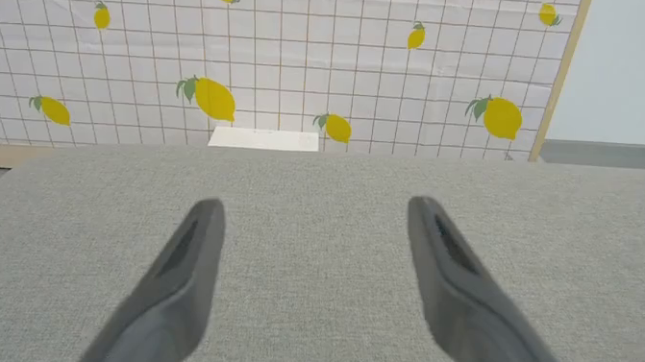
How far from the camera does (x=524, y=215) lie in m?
0.376

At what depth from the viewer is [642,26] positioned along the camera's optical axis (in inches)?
39.26

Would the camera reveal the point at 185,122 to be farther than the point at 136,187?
Yes

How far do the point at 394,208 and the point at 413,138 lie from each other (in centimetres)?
59.7

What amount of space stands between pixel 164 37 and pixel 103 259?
24.66 inches

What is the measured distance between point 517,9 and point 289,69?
1.321 ft

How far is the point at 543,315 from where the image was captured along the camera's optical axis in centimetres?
28.8

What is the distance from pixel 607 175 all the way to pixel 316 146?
1.734 feet

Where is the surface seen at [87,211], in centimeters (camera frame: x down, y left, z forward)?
(2.3, 18.0, 35.3)

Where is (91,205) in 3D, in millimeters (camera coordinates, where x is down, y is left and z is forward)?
(18, 180, 360)

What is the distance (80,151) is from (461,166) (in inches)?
14.01

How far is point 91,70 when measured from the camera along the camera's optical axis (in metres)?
0.862

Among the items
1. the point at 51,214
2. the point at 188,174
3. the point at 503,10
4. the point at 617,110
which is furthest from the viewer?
the point at 617,110

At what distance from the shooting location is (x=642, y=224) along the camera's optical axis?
0.378 m

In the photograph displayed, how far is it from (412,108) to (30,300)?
754mm

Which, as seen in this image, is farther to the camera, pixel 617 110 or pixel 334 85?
pixel 617 110

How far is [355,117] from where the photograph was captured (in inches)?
36.26

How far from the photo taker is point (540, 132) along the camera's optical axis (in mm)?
936

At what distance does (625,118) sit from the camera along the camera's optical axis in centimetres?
110.7

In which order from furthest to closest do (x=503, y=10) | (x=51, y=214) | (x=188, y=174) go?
(x=503, y=10) → (x=188, y=174) → (x=51, y=214)

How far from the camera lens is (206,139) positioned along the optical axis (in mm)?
942

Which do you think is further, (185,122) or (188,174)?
(185,122)

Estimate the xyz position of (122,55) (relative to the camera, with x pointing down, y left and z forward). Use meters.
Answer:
(-0.233, 0.368, 0.849)
